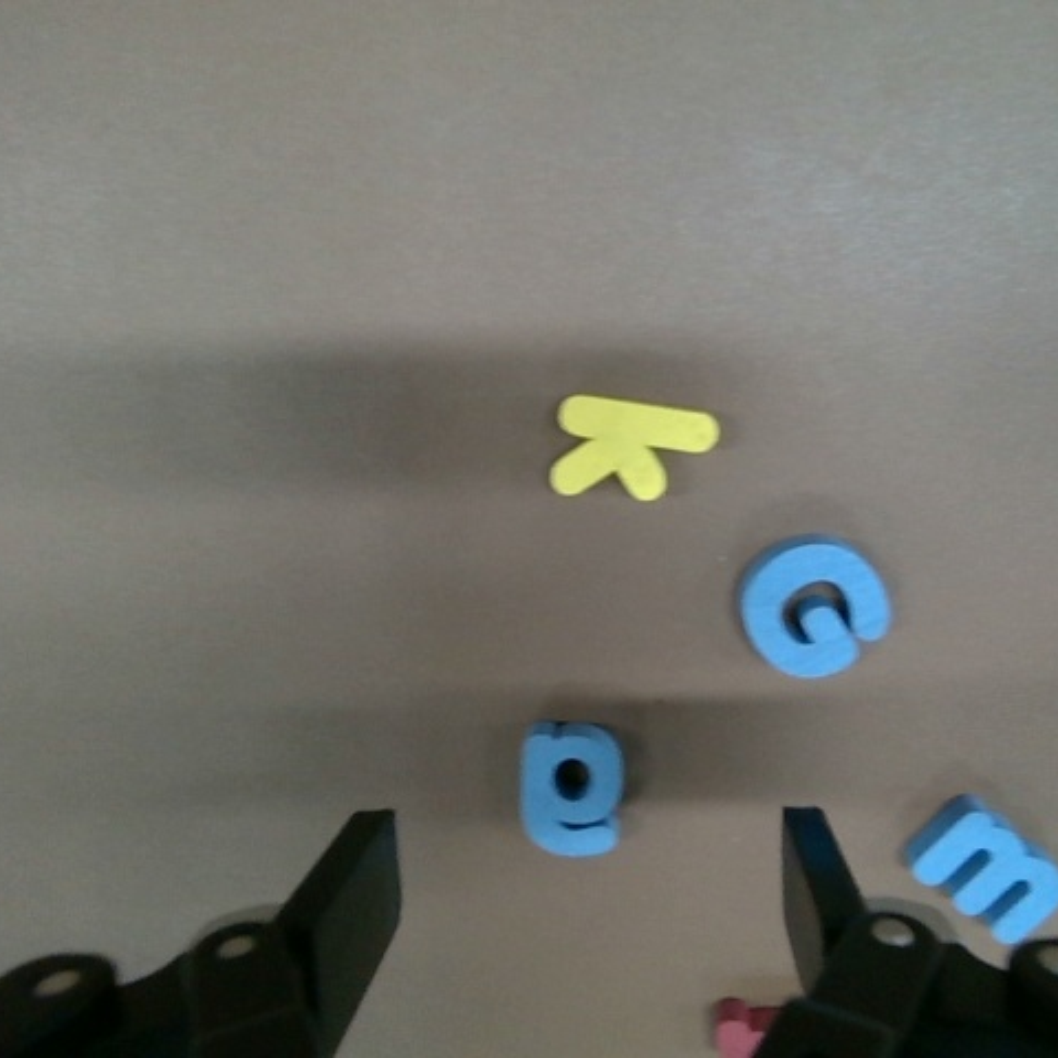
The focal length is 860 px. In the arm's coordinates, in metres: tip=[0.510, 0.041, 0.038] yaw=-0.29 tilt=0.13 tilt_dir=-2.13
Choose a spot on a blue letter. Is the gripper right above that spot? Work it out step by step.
Blue letter: pixel (574, 783)
Spot straight below the gripper: (602, 743)
Error right in the picture: about -0.008 m
Error up in the picture: about -0.014 m
Picture right, in the arm's axes = (cos(yaw), sin(yaw)) = (cos(-0.29), sin(-0.29)) = (0.958, -0.286)
Picture up, in the arm's axes = (-sin(yaw), cos(yaw)) = (0.286, 0.958)
Move = error right * picture right + error up * picture up = -0.008 * (0.958, -0.286) + (-0.014) * (0.286, 0.958) = (-0.012, -0.011) m
Goal = tip + move = (0.510, 0.041) + (-0.012, -0.011) = (0.498, 0.030) m
Distance to move = sqrt((-0.012)^2 + (-0.011)^2) = 0.016 m
Lined up (within 0.02 m)? 0.016 < 0.02, so yes
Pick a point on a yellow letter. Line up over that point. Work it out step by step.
Yellow letter: pixel (631, 446)
Spot straight below the gripper: (602, 743)
Error right in the picture: about 0.008 m
Error up in the picture: about 0.071 m
Picture right, in the arm's axes = (cos(yaw), sin(yaw)) = (cos(-0.29), sin(-0.29)) = (0.958, -0.286)
Picture up, in the arm's axes = (-sin(yaw), cos(yaw)) = (0.286, 0.958)
Move = error right * picture right + error up * picture up = 0.008 * (0.958, -0.286) + 0.071 * (0.286, 0.958) = (0.028, 0.066) m
Goal = tip + move = (0.510, 0.041) + (0.028, 0.066) = (0.538, 0.107) m
Distance to move = sqrt(0.028^2 + 0.066^2) = 0.072 m
Lined up already (within 0.02 m)? 0.072 >= 0.02, so no
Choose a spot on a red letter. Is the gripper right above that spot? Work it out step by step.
Red letter: pixel (746, 1023)
Spot straight below the gripper: (602, 743)
Error right in the picture: about 0.036 m
Error up in the picture: about -0.084 m
Picture right, in the arm's axes = (cos(yaw), sin(yaw)) = (cos(-0.29), sin(-0.29)) = (0.958, -0.286)
Picture up, in the arm's axes = (-sin(yaw), cos(yaw)) = (0.286, 0.958)
Move = error right * picture right + error up * picture up = 0.036 * (0.958, -0.286) + (-0.084) * (0.286, 0.958) = (0.010, -0.091) m
Goal = tip + move = (0.510, 0.041) + (0.010, -0.091) = (0.520, -0.050) m
Distance to move = sqrt(0.010^2 + (-0.091)^2) = 0.092 m
Lined up (within 0.02 m)? 0.092 >= 0.02, so no
